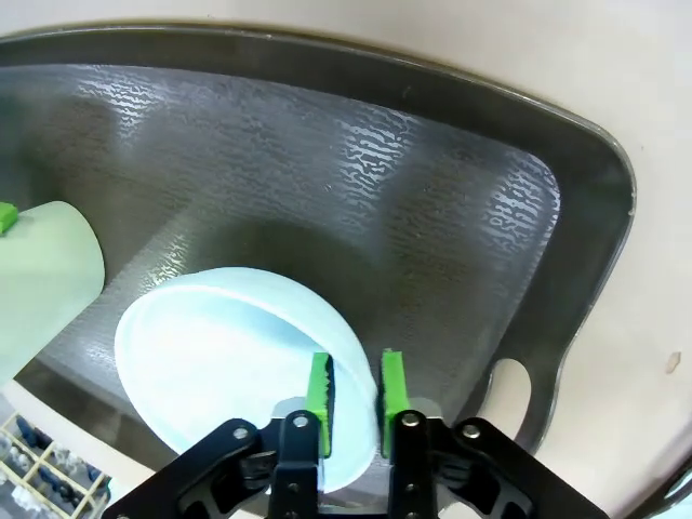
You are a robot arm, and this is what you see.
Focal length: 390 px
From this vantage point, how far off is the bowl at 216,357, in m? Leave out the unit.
0.170
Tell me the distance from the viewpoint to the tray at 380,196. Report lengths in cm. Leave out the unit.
14.9
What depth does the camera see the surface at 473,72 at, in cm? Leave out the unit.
12.4
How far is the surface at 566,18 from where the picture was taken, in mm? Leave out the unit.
107
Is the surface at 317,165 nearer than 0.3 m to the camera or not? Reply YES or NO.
YES.
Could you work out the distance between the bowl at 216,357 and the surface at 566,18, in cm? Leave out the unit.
20.2
